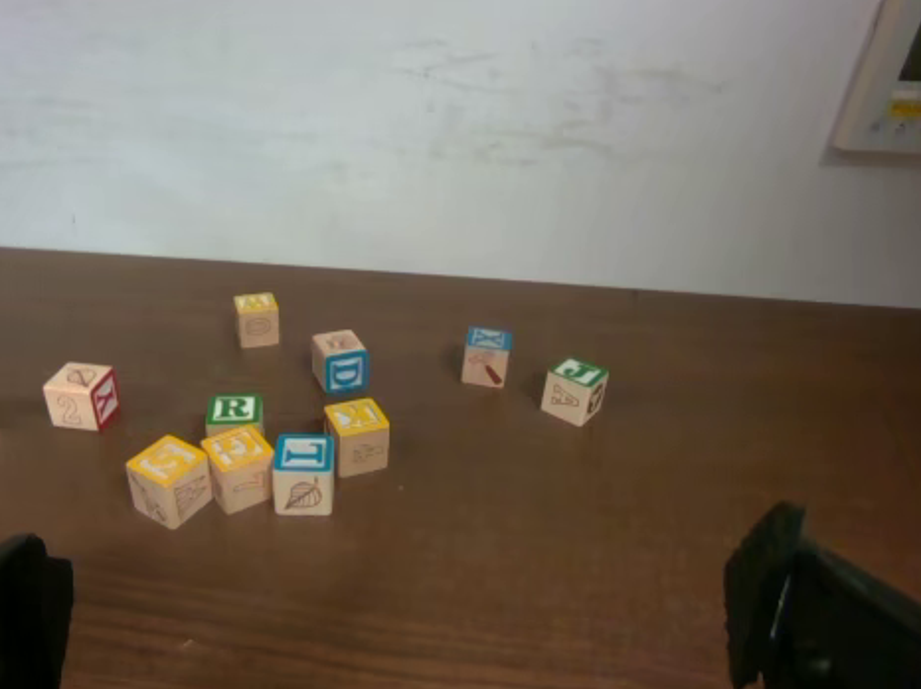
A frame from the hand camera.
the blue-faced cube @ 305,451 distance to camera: 0.340 m.
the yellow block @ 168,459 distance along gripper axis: 0.204 m.
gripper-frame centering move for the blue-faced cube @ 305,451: Left by 0.035 m and down by 0.124 m.
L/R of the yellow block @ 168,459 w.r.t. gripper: Left.
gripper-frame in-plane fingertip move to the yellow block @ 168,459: Left by 0.105 m and down by 0.123 m.
